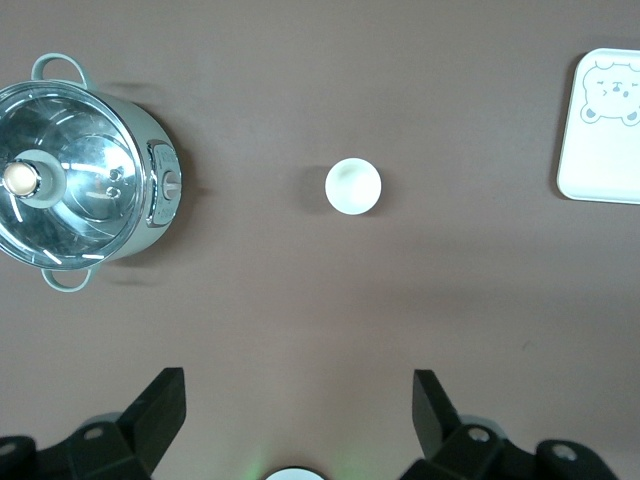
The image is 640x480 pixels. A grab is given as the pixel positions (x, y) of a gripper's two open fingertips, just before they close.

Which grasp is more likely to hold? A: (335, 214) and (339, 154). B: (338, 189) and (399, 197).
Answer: A

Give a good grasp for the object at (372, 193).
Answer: [[342, 215], [361, 156]]

